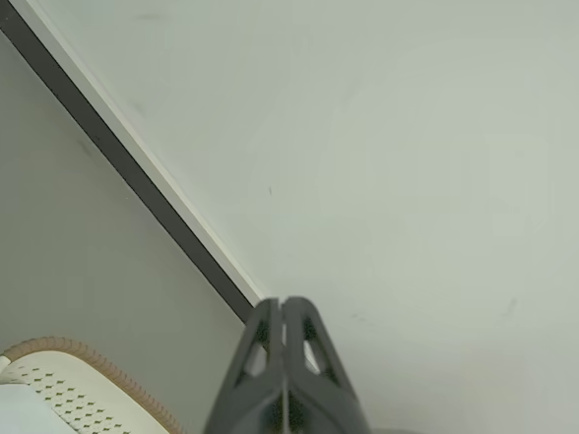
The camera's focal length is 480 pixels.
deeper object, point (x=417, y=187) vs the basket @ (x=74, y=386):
Point (x=417, y=187).
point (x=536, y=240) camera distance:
27.7 inches.
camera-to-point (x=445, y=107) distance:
24.9 inches.
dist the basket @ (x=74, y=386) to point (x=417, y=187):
20.0 inches.
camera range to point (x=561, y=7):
21.9 inches.
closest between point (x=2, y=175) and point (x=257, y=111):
Point (x=2, y=175).
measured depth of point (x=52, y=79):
27.4 inches.
